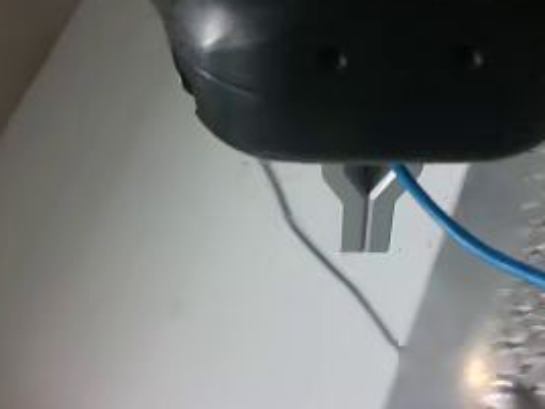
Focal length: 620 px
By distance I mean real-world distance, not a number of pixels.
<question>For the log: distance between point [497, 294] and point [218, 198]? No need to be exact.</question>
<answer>123 cm</answer>
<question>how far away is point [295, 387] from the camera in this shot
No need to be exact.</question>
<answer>120 cm</answer>
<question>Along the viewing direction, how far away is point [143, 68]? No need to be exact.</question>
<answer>203 cm</answer>
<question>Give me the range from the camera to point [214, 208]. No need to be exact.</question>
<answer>155 cm</answer>
